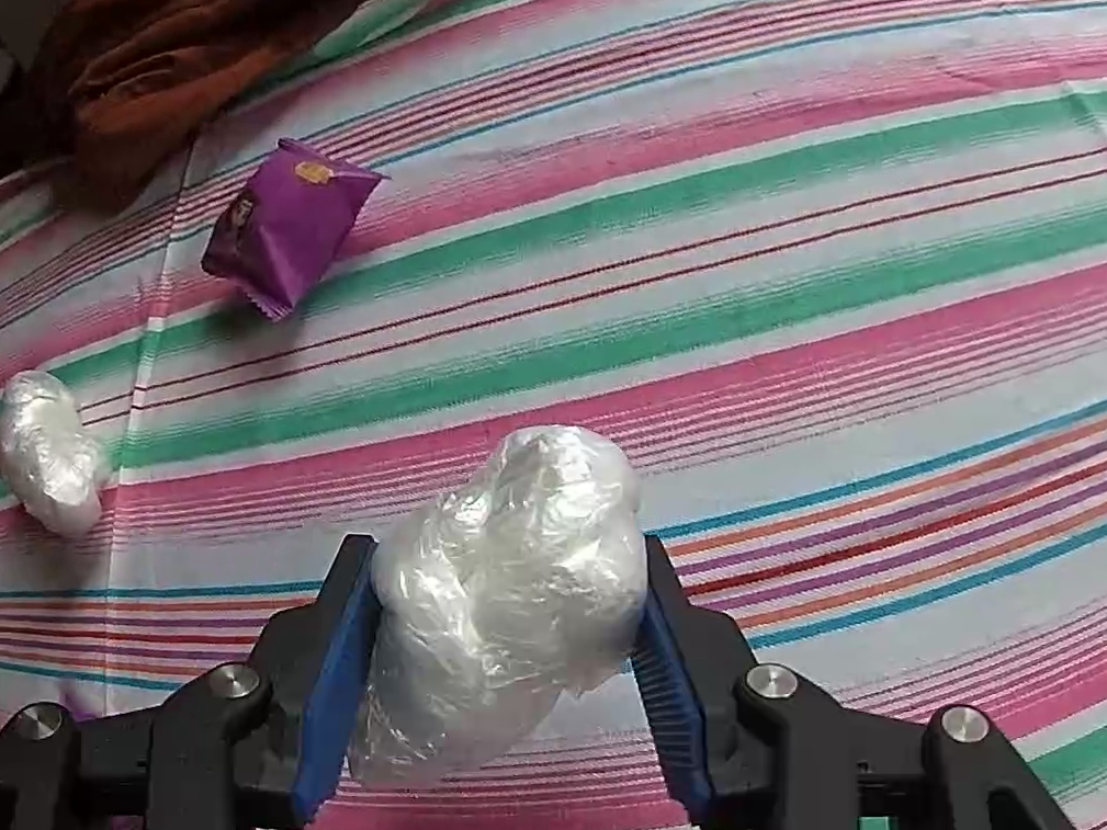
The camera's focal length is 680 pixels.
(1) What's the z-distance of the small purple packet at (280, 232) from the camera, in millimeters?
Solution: The camera is 207 mm from the small purple packet at (280, 232).
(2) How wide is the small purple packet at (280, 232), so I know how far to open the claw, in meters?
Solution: Looks like 0.052 m.
